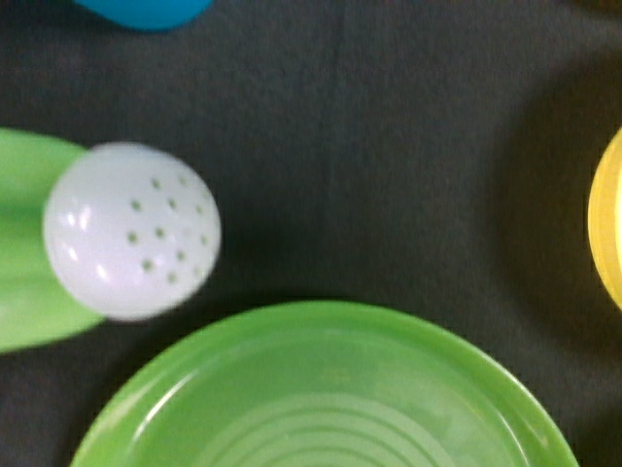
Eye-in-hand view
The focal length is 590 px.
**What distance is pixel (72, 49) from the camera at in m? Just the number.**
0.219

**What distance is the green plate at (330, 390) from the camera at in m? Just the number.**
0.217

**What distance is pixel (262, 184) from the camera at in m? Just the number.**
0.219

